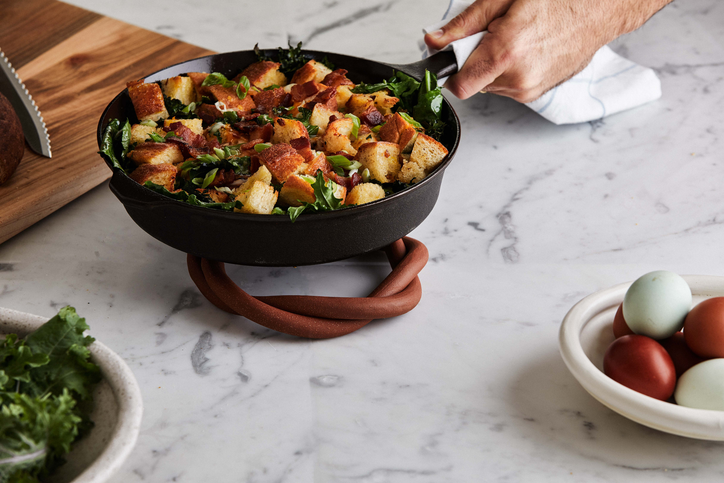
Give the depth of the brown egg at x=641, y=366 relative to the camera.
[1] 63.2 cm [2] 117.0 cm
Answer: 1
How far away does the cast iron skillet sit from the point where this was shot?
[1] 69.5 cm [2] 117.5 cm
Answer: 1
How far back from the lens is the skillet rim at x=258, y=216?
[1] 68.4 cm [2] 98.0 cm
Answer: 1
How far apart are the white egg at x=657, y=304 and the skillet rim at x=258, y=216 in real space, point to point?
[1] 28.4 cm [2] 118.4 cm [3] 58.0 cm [4] 13.9 cm
Answer: 1
Give me the depth of the spot at x=224, y=381.
[1] 130.3 cm [2] 38.9 cm [3] 238.6 cm [4] 71.2 cm
Answer: 4
